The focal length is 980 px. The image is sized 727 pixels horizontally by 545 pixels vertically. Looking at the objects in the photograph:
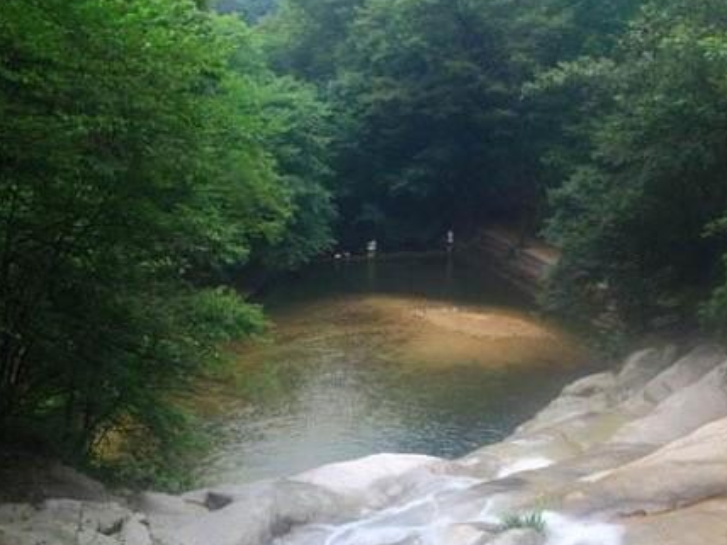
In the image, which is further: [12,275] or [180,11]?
[180,11]

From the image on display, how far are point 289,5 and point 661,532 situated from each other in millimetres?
44310

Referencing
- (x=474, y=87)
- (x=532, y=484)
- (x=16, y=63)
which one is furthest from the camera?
(x=474, y=87)

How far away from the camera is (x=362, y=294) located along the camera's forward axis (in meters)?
33.3

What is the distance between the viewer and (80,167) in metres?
9.23

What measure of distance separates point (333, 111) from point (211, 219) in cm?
3079

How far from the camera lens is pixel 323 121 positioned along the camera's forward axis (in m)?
38.4

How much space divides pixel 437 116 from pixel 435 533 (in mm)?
32882

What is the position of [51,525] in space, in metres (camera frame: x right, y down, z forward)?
(-2.90, 2.36, 9.00)

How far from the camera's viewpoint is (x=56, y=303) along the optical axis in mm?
10216

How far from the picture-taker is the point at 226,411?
1935 cm

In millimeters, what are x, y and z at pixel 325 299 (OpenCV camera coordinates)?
(-1259, 892, 32185)

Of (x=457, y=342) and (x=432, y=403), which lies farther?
(x=457, y=342)

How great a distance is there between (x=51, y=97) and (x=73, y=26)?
2.78 feet

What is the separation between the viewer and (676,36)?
19.9 meters

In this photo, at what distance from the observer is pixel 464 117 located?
137ft

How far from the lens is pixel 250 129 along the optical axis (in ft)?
39.4

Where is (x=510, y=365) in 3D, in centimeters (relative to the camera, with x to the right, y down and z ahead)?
(346, 221, 2337)

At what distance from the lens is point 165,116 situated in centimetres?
920

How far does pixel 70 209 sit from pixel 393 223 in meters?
34.7

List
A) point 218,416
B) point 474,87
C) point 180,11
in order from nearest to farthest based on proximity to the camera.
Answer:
point 180,11 < point 218,416 < point 474,87

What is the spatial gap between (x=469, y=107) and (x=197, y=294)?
3067 centimetres

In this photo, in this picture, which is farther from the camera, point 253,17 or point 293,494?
point 253,17
